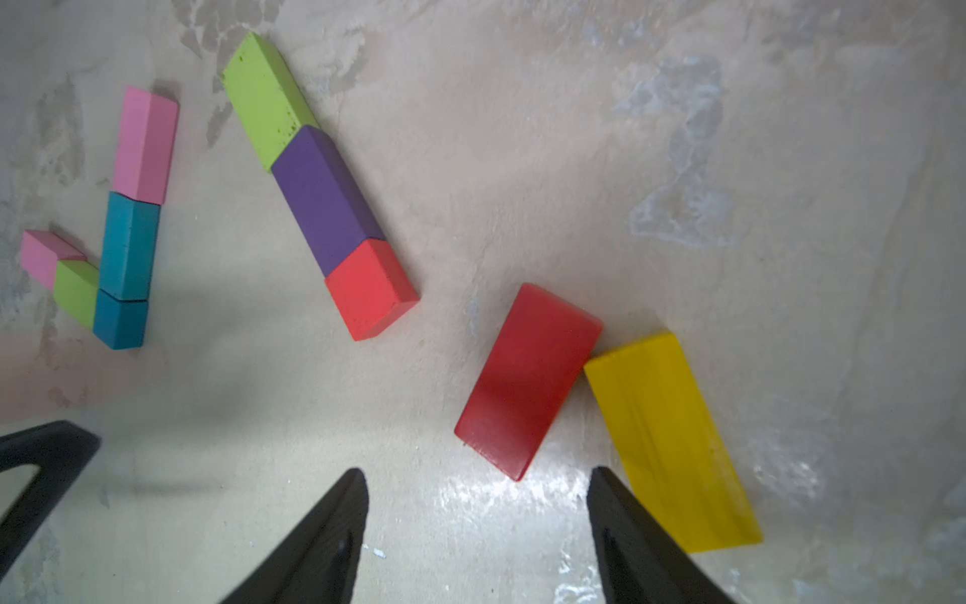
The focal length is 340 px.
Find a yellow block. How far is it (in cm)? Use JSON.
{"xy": [686, 485], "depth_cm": 10.3}
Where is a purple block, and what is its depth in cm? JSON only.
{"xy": [317, 183], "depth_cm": 15.3}
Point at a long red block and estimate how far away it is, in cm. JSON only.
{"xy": [548, 334], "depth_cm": 11.7}
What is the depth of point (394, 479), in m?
0.16
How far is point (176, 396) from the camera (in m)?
0.22
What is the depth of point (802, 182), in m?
0.10
